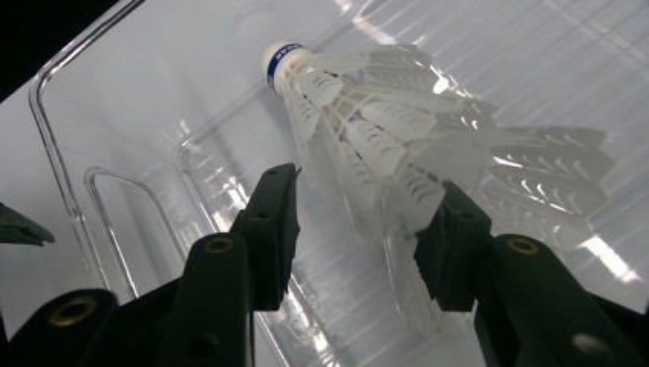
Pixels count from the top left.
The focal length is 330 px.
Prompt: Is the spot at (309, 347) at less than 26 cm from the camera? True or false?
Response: true

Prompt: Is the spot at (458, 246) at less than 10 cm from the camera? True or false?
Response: true

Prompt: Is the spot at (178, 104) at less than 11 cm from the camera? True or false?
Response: false

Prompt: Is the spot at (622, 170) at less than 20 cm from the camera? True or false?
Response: true

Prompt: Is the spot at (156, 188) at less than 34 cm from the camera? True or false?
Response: true

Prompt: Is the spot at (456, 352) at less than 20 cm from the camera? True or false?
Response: true

